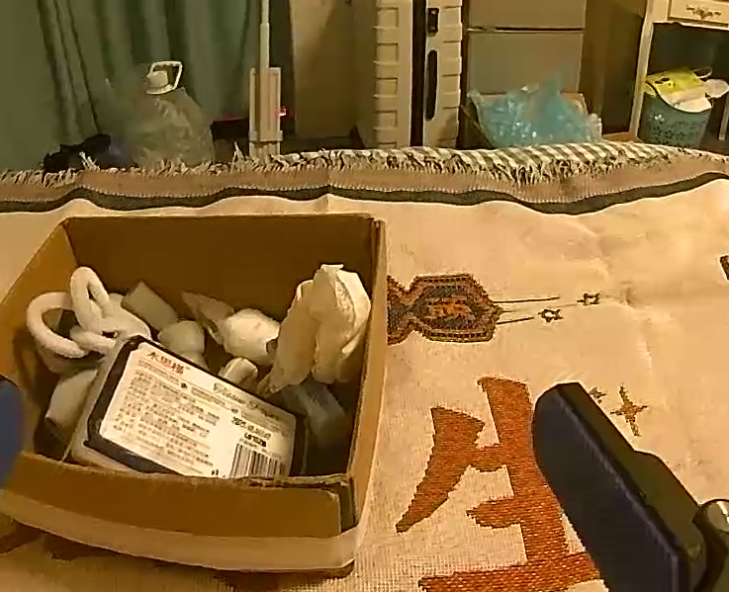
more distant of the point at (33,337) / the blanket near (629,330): The blanket near (629,330).
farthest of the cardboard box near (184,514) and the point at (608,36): The point at (608,36).
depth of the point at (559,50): 172 cm.
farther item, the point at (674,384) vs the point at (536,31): The point at (536,31).
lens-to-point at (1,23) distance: 154 cm.
